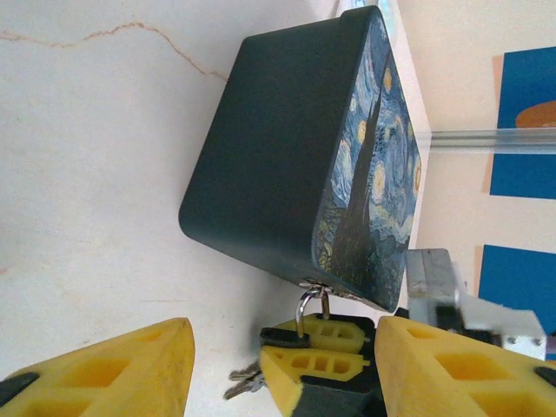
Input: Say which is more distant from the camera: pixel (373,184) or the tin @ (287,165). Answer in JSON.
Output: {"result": "pixel (373,184)"}
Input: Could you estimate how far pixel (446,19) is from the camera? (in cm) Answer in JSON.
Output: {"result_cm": 47.5}
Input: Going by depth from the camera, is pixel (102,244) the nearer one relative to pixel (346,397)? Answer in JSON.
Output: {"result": true}
